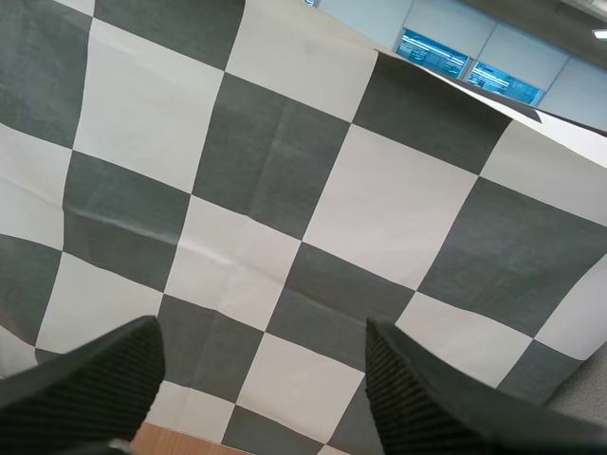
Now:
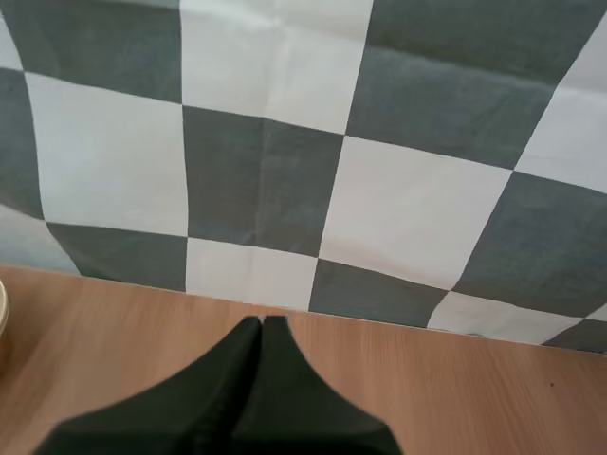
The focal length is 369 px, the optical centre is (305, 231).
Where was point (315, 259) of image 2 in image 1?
[233, 404]
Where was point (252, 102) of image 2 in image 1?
[210, 301]
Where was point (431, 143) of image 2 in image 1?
[317, 347]
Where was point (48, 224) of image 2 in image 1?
[37, 349]
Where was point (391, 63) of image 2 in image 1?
[296, 302]
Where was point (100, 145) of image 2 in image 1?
[97, 303]
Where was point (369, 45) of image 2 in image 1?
[286, 287]
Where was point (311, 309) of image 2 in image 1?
[223, 442]
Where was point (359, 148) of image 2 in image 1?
[273, 341]
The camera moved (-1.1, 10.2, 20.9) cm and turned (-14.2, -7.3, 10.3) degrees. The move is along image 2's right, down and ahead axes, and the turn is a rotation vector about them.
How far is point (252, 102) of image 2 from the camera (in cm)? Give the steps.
Match in image 1: (210, 301)
Lens distortion: small
Corrected for the turn = (210, 301) rotated by (14.2, 7.3, -10.3) degrees = (265, 220)
Parallax in y = 220 − 102 = 118 px
Pixels from centre = 220 − 231 = -11 px
Depth = (focal length × move down − pixels from centre × move ahead) ÷ parallax = (369 × 10.2 − (-11) × 20.9) ÷ 118 = (3763.8 − (-229.9)) ÷ 118 = 3993.7 ÷ 118 = 33.8 cm
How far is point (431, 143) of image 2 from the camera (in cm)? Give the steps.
Match in image 1: (317, 347)
Lens distortion: small
Corrected for the turn = (317, 347) rotated by (14.2, 7.3, -10.3) degrees = (375, 245)
Parallax in y = 245 − 143 = 102 px
Pixels from centre = 245 − 231 = 14 px
Depth = (focal length × move down − pixels from centre × move ahead) ÷ parallax = (369 × 10.2 − 14 × 20.9) ÷ 102 = (3763.8 − 292.6) ÷ 102 = 3471.2 ÷ 102 = 34.0 cm
